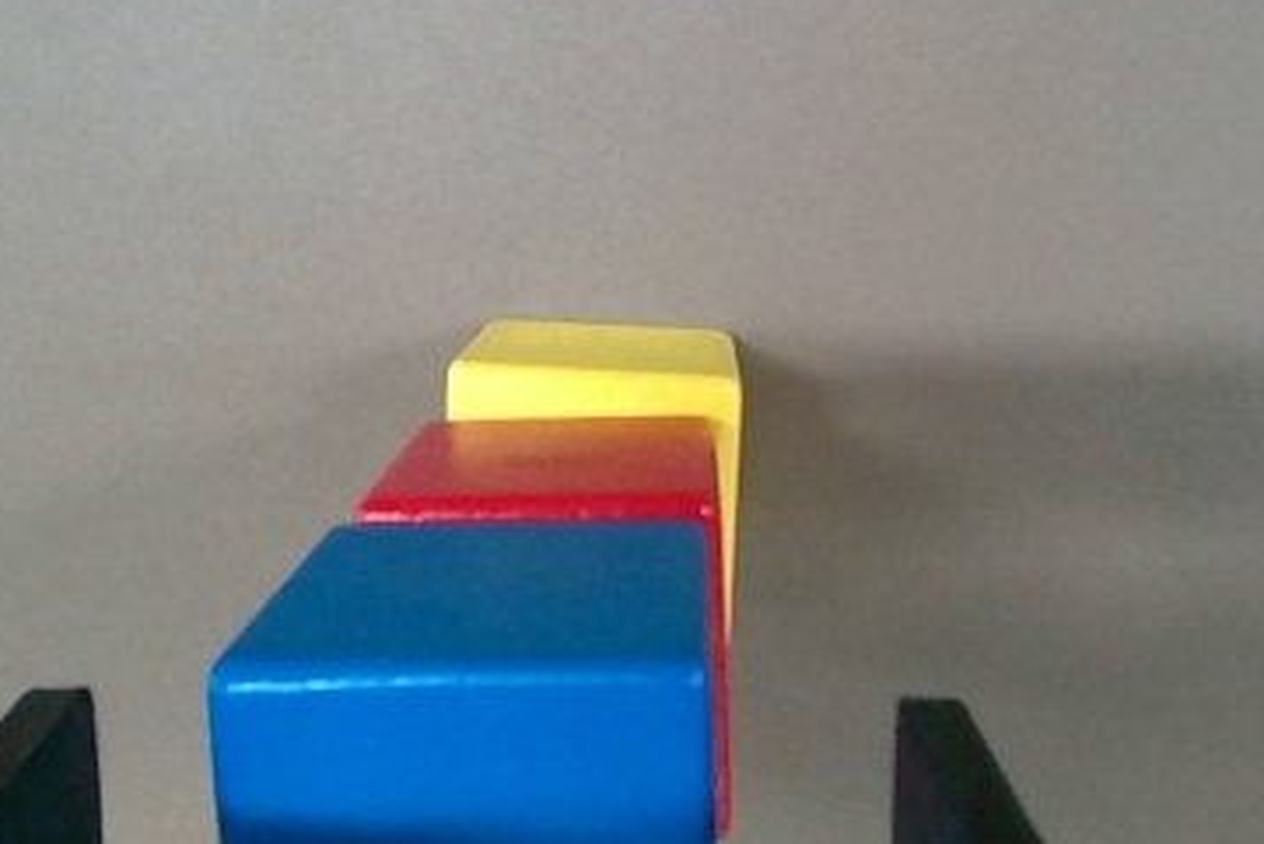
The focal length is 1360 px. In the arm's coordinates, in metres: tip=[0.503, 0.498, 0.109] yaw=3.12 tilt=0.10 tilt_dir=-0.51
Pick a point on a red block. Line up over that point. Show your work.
Red block: pixel (586, 464)
Going straight down, the gripper lands at: (511, 733)
Offset right in the image ≈ 0.007 m
Offset up in the image ≈ 0.026 m
Image right, in the arm's axes = (cos(yaw), sin(yaw)) = (cos(3.12), sin(3.12)) = (-1.000, 0.022)
Image up, in the arm's axes = (-sin(yaw), cos(yaw)) = (-0.022, -1.000)
Move = offset right × image right + offset up × image up = 0.007 × (-1.000, 0.022) + 0.026 × (-0.022, -1.000) = (-0.008, -0.026) m
New position = tip + move = (0.503, 0.498) + (-0.008, -0.026) = (0.495, 0.472) m
Length of the move = √((-0.008)² + (-0.026)²) = 0.027 m
Lined up already (within 0.02 m)? 0.027 ≥ 0.02, so no
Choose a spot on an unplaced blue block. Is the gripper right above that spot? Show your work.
Unplaced blue block: pixel (463, 709)
Going straight down, the gripper lands at: (511, 733)
Offset right in the image ≈ 0.002 m
Offset up in the image ≈ 0.017 m
Image right, in the arm's axes = (cos(yaw), sin(yaw)) = (cos(3.12), sin(3.12)) = (-1.000, 0.022)
Image up, in the arm's axes = (-sin(yaw), cos(yaw)) = (-0.022, -1.000)
Move = offset right × image right + offset up × image up = 0.002 × (-1.000, 0.022) + 0.017 × (-0.022, -1.000) = (-0.002, -0.017) m
New position = tip + move = (0.503, 0.498) + (-0.002, -0.017) = (0.501, 0.481) m
Length of the move = √((-0.002)² + (-0.017)²) = 0.017 m
Lined up (within 0.02 m)? 0.017 < 0.02, so yes
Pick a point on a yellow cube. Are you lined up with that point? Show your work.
Yellow cube: pixel (516, 372)
Going straight down, the gripper lands at: (511, 733)
Offset right in the image ≈ -0.008 m
Offset up in the image ≈ 0.034 m
Image right, in the arm's axes = (cos(yaw), sin(yaw)) = (cos(3.12), sin(3.12)) = (-1.000, 0.022)
Image up, in the arm's axes = (-sin(yaw), cos(yaw)) = (-0.022, -1.000)
Move = offset right × image right + offset up × image up = -0.008 × (-1.000, 0.022) + 0.034 × (-0.022, -1.000) = (0.007, -0.034) m
New position = tip + move = (0.503, 0.498) + (0.007, -0.034) = (0.510, 0.464) m
Length of the move = √(0.007² + (-0.034)²) = 0.035 m
Lined up (within 0.02 m)? 0.035 ≥ 0.02, so no
